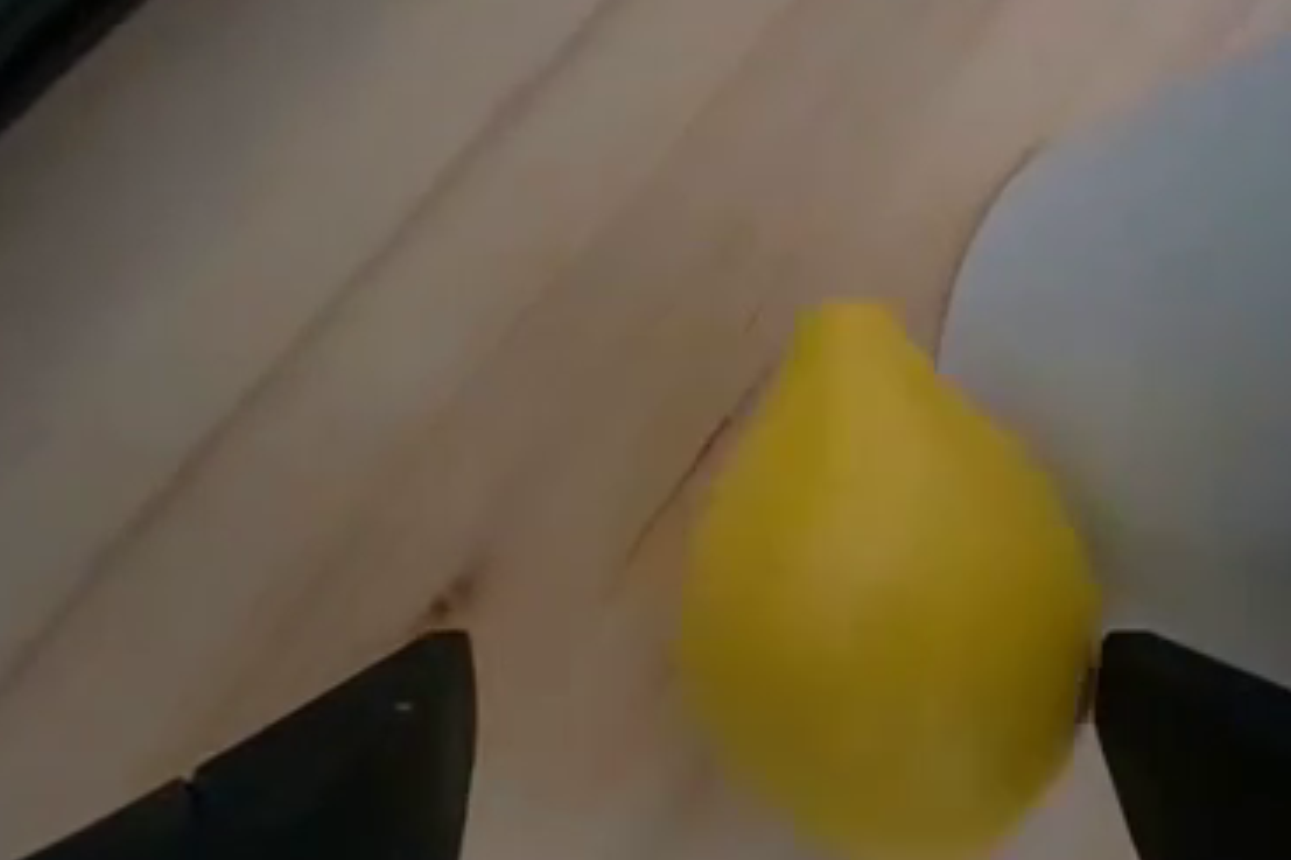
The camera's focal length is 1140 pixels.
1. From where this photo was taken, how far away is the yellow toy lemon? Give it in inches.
4.2 inches
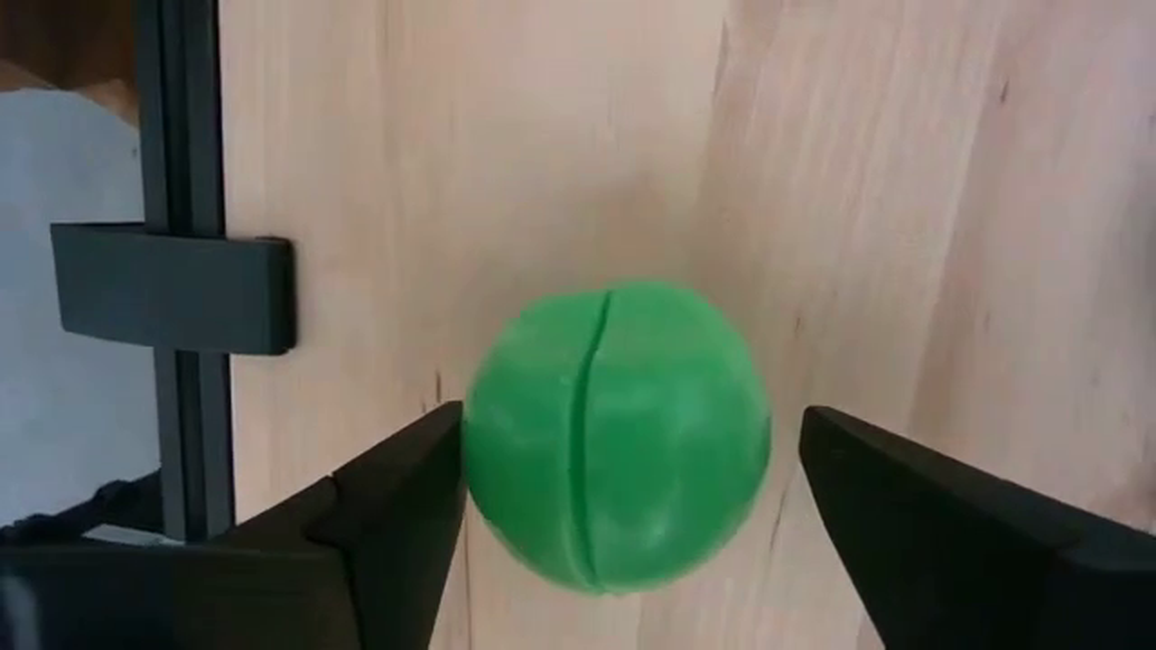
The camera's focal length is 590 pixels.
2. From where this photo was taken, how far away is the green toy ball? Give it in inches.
3.1 inches
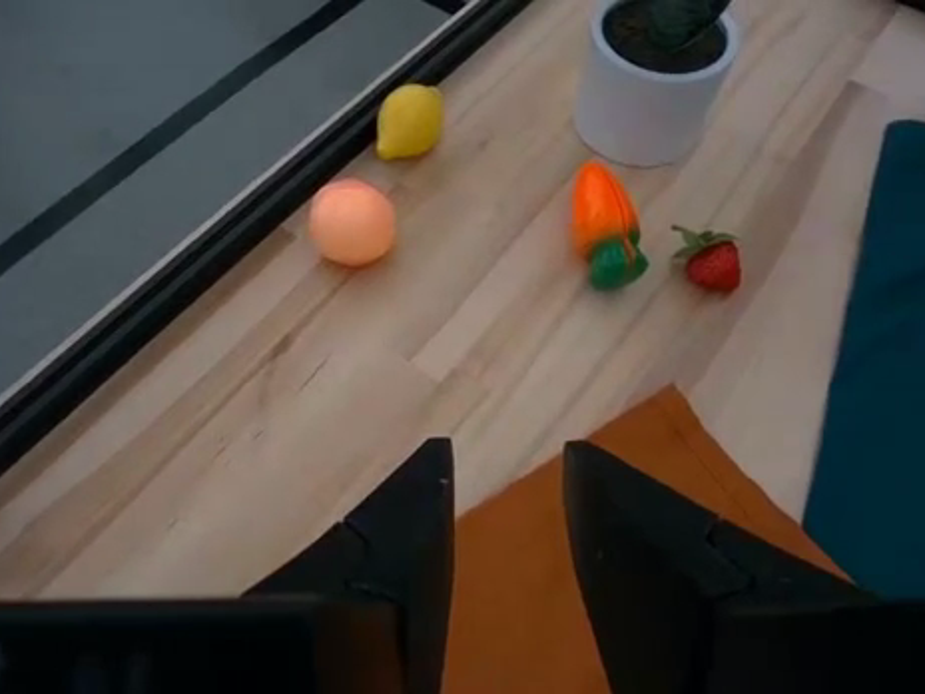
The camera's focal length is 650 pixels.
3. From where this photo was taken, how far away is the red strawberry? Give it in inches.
15.4 inches
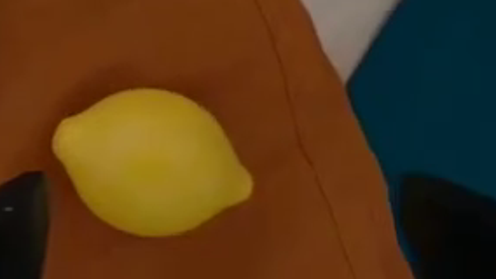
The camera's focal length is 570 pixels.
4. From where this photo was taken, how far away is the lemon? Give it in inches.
6.3 inches
